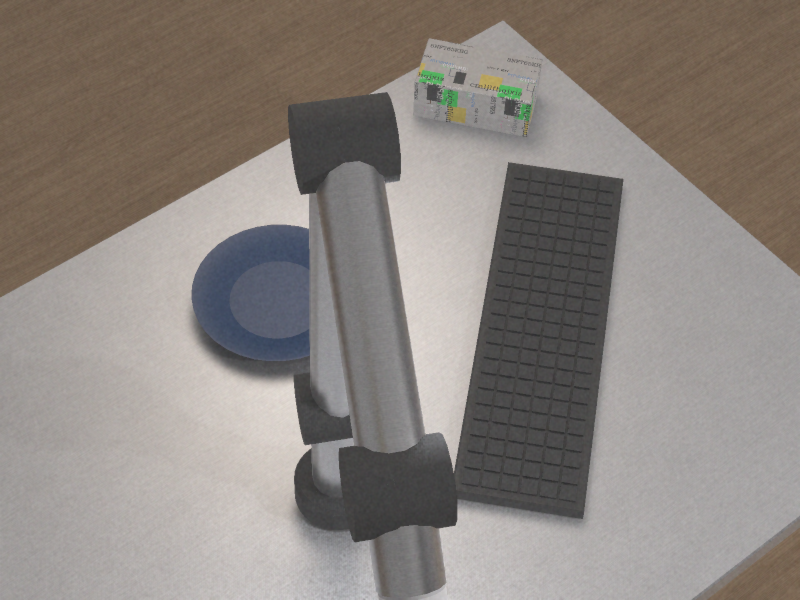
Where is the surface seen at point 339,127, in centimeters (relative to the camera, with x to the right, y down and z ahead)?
(-4.2, -11.9, 114.8)

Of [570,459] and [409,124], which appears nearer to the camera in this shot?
[570,459]

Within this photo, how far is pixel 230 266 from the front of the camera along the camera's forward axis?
5.834 feet

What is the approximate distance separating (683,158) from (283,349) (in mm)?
1386

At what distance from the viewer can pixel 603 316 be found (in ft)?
5.732

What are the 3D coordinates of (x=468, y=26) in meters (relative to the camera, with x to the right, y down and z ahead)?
(0.127, -0.508, 3.102)

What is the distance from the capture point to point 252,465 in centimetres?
164.3

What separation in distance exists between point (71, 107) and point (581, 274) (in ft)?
4.729

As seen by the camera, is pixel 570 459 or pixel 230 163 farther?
pixel 230 163

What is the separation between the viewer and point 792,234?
9.257 feet

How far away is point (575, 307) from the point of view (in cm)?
174.9

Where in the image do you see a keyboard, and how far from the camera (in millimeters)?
(540, 343), 1724 millimeters

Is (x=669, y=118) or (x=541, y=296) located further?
(x=669, y=118)

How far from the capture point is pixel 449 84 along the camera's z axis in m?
1.883

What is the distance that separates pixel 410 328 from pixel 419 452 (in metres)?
0.639

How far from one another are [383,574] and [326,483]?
17.58 inches

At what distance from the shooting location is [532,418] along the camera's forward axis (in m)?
1.665

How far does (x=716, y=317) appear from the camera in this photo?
5.800 ft
